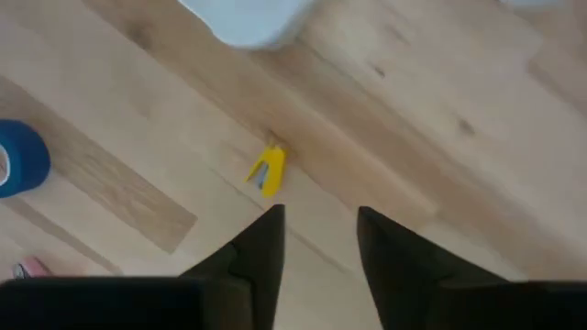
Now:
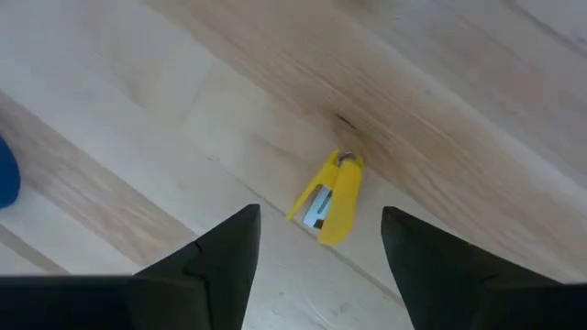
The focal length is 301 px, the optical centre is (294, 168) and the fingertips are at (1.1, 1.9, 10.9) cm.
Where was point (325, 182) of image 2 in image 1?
[264, 158]
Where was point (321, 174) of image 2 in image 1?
[262, 155]
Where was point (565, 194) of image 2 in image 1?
[385, 175]
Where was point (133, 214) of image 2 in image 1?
[135, 192]
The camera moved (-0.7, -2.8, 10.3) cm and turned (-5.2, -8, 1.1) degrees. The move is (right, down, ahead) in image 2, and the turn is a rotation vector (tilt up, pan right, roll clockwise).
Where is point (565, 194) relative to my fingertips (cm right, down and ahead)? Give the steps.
Match in image 1: (385, 175)
Lens distortion: small
Corrected for the turn = (385, 175) rotated by (5.2, 8, -1.1) degrees = (433, 145)
Disparity in x = 433 - 565 = -132 px
Pixels from centre = 433 - 294 = 139 px
Depth = (focal length * move right - pixels from centre * move ahead) / disparity = (301 * (-0.7) - 139 * 10.3) / (-132) = (-210.7 - 1431.7) / (-132) = -1642.4 / (-132) = 12.4 cm
Right of the camera = (x - centre x) * depth / focal length = (565 - 294) * 12.4 / 301 = 11.2 cm
Down from the camera = (y - centre y) * depth / focal length = (194 - 168) * 12.4 / 301 = 1.1 cm
Offset = (right, down, depth) - fingertips = (11.2, 1.1, 12.4) - (1.1, 1.9, 10.9) = (10.1, -0.8, 1.5) cm
If I closed now, would that point be between the fingertips? no
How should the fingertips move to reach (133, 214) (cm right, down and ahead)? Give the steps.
Match in image 1: (135, 192)
Lens distortion: small
Corrected for the turn = (135, 192) rotated by (5.2, 8, -1.1) degrees = (186, 166)
Disparity in x = 186 - 133 = 53 px
Pixels from centre = 186 - 294 = -108 px
Depth = (focal length * move right - pixels from centre * move ahead) / disparity = (301 * (-0.7) - (-108) * 10.3) / 53 = (-210.7 - (-1112.4)) / 53 = 901.7 / 53 = 17.0 cm
Right of the camera = (x - centre x) * depth / focal length = (133 - 294) * 17.0 / 301 = -9.1 cm
Down from the camera = (y - centre y) * depth / focal length = (214 - 168) * 17.0 / 301 = 2.6 cm
Offset = (right, down, depth) - fingertips = (-9.1, 2.6, 17.0) - (1.1, 1.9, 10.9) = (-10.2, 0.7, 6.1) cm
If I closed now, would that point be between the fingertips? no
